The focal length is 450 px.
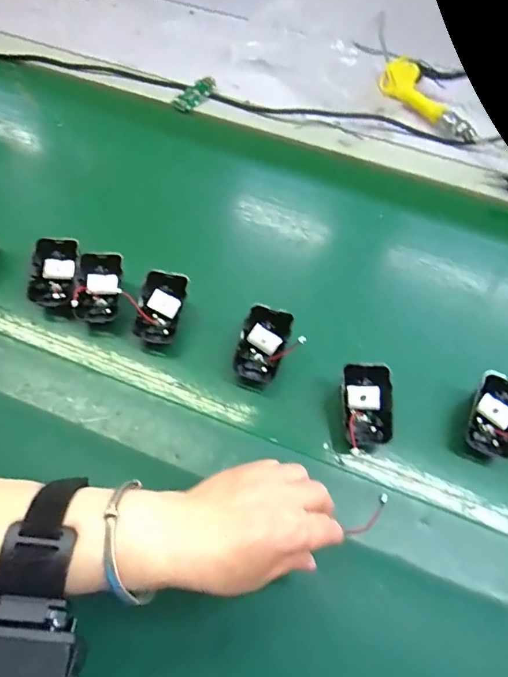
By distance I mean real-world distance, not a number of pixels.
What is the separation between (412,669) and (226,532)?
18.7 cm

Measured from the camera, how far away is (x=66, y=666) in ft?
0.751

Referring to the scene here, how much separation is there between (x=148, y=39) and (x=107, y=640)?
0.893m

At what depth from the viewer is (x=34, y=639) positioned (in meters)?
0.231

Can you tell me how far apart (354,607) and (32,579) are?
0.749 feet

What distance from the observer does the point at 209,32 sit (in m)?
0.791

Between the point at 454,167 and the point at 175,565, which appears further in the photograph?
the point at 454,167

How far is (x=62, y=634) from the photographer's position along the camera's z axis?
0.765ft

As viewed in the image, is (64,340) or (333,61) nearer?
(64,340)

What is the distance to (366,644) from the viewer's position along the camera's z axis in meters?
0.324

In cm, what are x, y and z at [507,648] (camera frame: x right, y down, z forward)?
(18.4, 22.5, 32.6)

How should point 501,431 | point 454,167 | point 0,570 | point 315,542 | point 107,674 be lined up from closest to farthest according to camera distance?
point 0,570 → point 315,542 → point 107,674 → point 501,431 → point 454,167

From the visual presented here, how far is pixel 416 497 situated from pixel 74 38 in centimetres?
90.2

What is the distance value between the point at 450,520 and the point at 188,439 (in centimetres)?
22.6

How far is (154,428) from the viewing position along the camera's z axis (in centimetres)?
38.9

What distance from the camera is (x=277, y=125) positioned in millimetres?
615

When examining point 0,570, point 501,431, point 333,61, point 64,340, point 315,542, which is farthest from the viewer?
point 333,61

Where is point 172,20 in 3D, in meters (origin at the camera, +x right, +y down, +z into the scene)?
(-0.143, -0.556, 0.783)

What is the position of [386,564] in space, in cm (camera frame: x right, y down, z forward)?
(10.2, 17.5, 34.8)

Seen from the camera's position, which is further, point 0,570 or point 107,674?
point 107,674

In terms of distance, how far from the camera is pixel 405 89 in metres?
0.654

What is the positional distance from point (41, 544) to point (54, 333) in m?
0.256

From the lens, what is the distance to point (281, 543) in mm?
257
